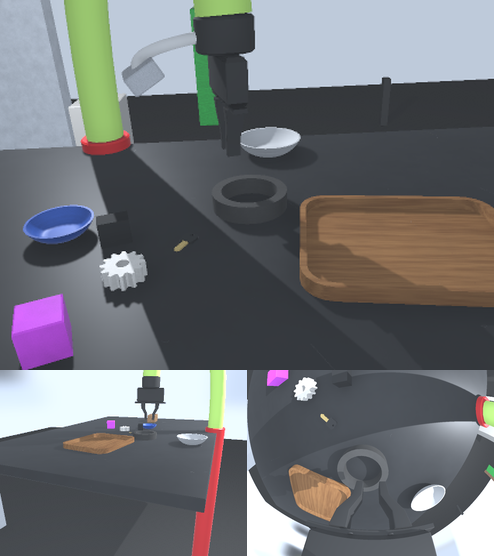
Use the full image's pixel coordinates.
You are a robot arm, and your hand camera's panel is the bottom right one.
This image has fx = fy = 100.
Under 15 centimeters from the camera, the bowl seen at (428, 497)? Yes or no? -> no
Quick one: depth of the gear seen at (307, 390)? -> It's about 11 centimeters away.
Find the distance between the tray seen at (317, 492) and the camera. -> About 26 centimeters.
In this picture, how far from the camera is point (297, 443)? -> It's about 18 centimeters away.
Distance of point (354, 415) from camera < 9.2 centimeters? Yes or no? -> no
Need depth of point (274, 457) from the camera. -> The depth is 20 centimeters.
Of point (342, 459) and point (410, 476), which sits deeper in the scene? -> It's point (410, 476).
Are the camera and point (321, 426) separated by more than 30 centimeters? Yes or no? -> no
